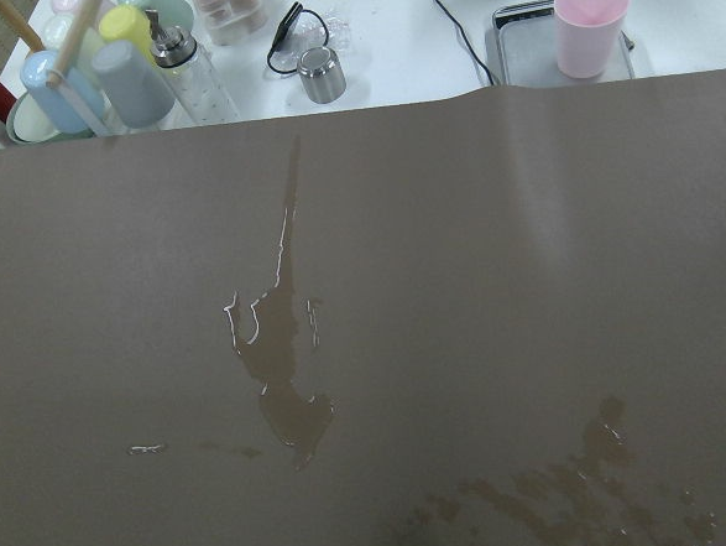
Q1. Is a pink cup in the frame?
A1. Yep.

Q2. Range to the point at (243,235)? Round it.
A2. About 0.58 metres.

Q3. depth from camera for the point at (273,100)
Round it.
A3. About 0.82 metres.

Q4. what depth is the small metal tin at
Round it. If something is missing from the image, reply 'unknown'.
A4. About 0.76 metres.

Q5. Check whether the camera can see a long puddle.
A5. Yep.

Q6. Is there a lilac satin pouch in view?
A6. Nope.

